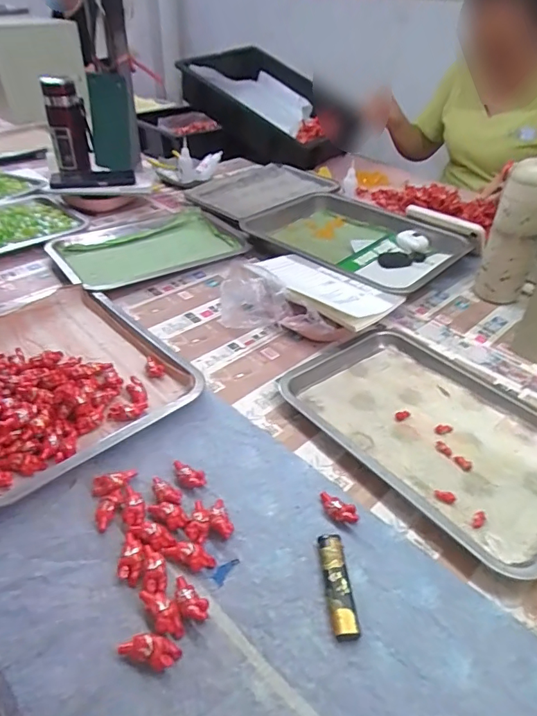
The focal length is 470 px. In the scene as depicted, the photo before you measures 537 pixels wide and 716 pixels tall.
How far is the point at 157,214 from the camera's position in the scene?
3.049 ft

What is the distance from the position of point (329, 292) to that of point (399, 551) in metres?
0.35

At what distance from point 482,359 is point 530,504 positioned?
0.23m

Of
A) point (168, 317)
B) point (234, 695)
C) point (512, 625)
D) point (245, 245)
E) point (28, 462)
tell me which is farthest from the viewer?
point (245, 245)

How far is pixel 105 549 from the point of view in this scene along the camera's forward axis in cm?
39.9

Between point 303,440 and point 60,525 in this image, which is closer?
point 60,525

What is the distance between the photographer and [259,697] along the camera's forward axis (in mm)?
319

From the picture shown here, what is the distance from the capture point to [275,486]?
1.483ft

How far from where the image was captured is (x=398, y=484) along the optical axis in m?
0.44

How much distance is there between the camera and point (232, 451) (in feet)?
1.58

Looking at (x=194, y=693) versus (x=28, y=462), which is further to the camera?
(x=28, y=462)

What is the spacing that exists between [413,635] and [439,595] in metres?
0.04

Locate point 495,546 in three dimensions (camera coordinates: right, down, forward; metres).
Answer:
(0.197, 0.163, 0.408)

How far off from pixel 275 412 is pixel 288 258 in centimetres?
29.2

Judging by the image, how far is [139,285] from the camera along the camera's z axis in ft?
2.36

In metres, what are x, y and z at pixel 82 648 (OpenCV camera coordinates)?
(-0.133, 0.208, 0.338)

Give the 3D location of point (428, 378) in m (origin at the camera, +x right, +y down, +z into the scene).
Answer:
(0.198, 0.026, 0.585)

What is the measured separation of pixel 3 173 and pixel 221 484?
108.8 cm

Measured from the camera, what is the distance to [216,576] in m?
0.38

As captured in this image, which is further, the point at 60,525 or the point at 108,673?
the point at 60,525

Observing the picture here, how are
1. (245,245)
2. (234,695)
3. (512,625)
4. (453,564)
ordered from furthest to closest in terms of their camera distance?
(245,245), (453,564), (512,625), (234,695)

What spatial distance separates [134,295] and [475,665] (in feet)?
1.98

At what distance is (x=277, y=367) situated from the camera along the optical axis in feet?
1.94
